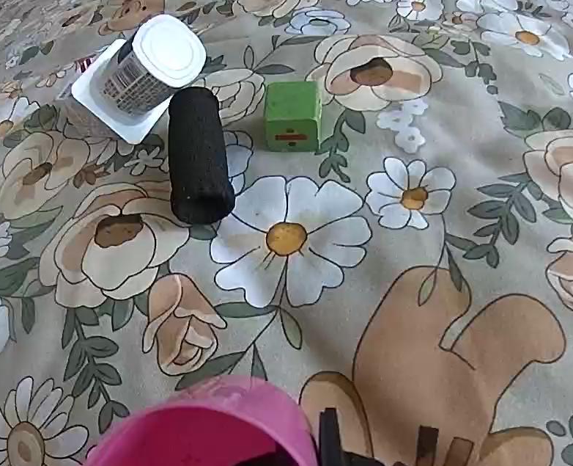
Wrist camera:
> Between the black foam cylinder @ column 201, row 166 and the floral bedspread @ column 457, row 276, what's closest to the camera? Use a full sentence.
The black foam cylinder @ column 201, row 166 and the floral bedspread @ column 457, row 276 differ in depth, and the closer of them is the floral bedspread.
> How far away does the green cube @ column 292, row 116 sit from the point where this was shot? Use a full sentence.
The distance between the lens and the green cube @ column 292, row 116 is 9.4 inches.
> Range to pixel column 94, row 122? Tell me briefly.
The depth at pixel column 94, row 122 is 11.1 inches.
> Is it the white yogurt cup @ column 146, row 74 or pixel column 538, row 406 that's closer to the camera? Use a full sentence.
From the camera's viewpoint, the closer of the white yogurt cup @ column 146, row 74 and pixel column 538, row 406 is pixel column 538, row 406.
